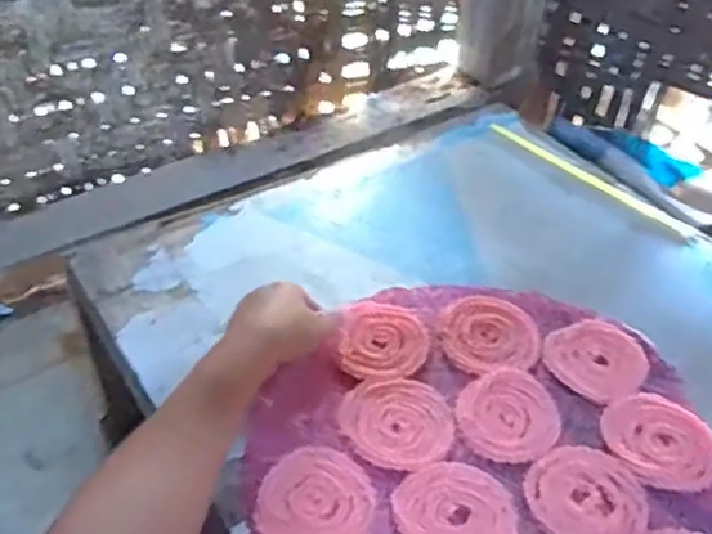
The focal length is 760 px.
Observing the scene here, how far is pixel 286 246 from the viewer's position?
28.42 inches

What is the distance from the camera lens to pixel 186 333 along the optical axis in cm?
63.5

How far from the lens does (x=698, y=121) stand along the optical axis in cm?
110.7

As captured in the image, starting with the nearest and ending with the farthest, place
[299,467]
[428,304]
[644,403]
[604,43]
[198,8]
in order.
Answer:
[299,467]
[644,403]
[428,304]
[198,8]
[604,43]

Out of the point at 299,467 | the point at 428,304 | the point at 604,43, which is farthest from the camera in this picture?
the point at 604,43

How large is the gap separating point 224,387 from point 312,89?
65.1cm

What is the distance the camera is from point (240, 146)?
3.201 ft

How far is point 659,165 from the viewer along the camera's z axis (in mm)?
1034

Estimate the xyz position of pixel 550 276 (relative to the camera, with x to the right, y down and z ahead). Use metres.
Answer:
(0.180, 0.008, 0.702)

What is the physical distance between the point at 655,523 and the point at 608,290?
23.6 cm

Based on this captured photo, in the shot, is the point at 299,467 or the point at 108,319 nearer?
the point at 299,467

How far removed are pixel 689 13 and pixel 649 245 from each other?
359mm

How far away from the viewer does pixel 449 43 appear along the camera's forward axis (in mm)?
1158

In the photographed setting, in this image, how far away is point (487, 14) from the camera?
103.5 cm

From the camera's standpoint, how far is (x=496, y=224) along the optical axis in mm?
758

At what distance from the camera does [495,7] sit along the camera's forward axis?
1.021 m

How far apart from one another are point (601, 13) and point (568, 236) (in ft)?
1.372

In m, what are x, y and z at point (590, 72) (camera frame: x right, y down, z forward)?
(0.328, -0.272, 1.061)

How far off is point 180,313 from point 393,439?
21.4 cm

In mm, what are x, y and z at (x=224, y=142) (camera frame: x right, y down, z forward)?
(-175, -166, 1006)

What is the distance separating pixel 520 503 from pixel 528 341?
0.150 metres

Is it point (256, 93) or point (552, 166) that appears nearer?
point (552, 166)

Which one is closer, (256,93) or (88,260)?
(88,260)
